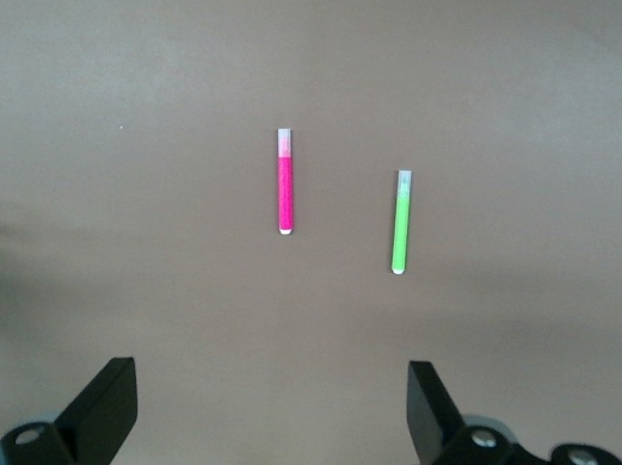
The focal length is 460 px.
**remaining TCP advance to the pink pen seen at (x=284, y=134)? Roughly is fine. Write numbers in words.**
Four hundred twenty-seven millimetres.

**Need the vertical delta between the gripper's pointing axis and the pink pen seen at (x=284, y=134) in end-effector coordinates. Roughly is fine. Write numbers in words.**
Ninety-nine millimetres up.

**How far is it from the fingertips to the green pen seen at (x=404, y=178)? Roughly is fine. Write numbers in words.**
Four hundred forty-six millimetres.

